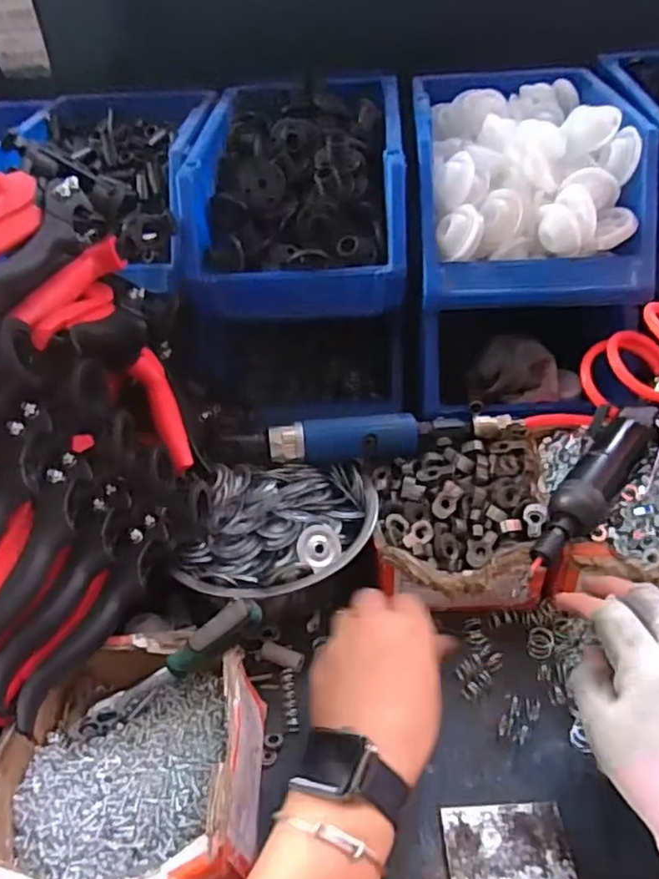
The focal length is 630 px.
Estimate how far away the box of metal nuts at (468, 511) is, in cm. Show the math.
Edge pixels: (458, 438), (458, 611)
True span ≈ 14.5 cm
Span in the image = 611 − 438 = 173 px
Distance = focal length × true span ÷ span in the image = 630 × 14.5 ÷ 173 = 52.8 cm
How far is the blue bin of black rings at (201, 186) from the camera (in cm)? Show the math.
Edge pixels: (288, 83), (288, 321)
True span ≈ 24.5 cm
Span in the image = 321 − 83 = 238 px
Distance = focal length × true span ÷ span in the image = 630 × 24.5 ÷ 238 = 64.9 cm
